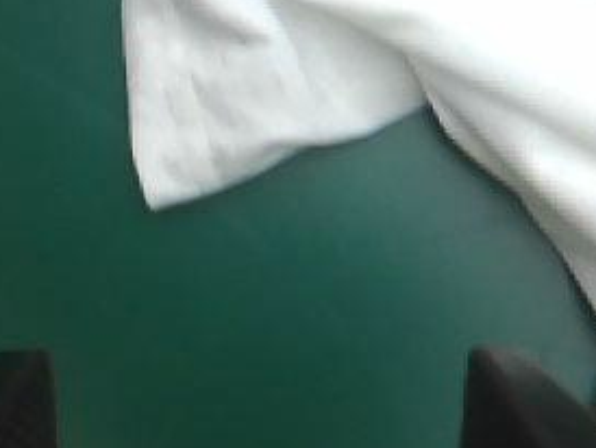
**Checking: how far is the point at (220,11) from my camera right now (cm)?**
roughly 27 centimetres

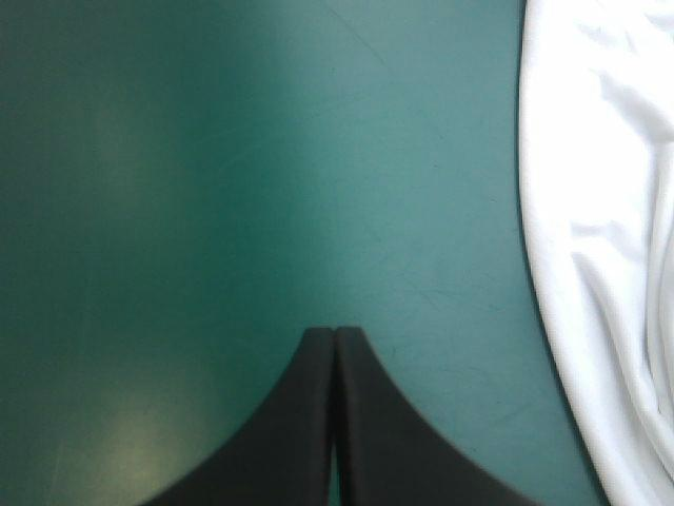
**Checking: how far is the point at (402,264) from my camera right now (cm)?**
roughly 35 centimetres

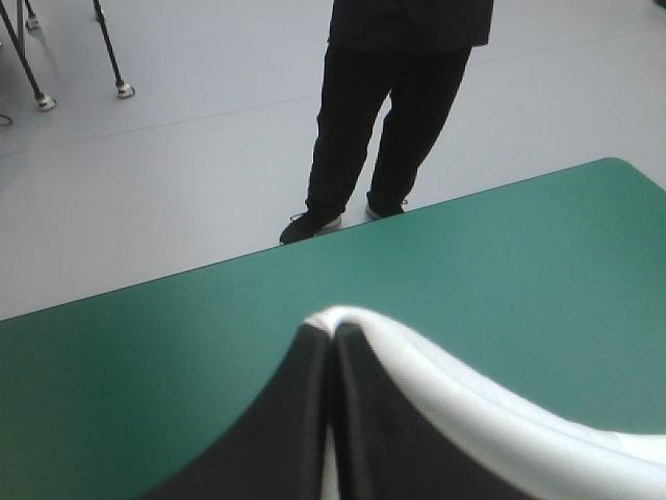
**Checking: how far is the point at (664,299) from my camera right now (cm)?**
roughly 71 centimetres

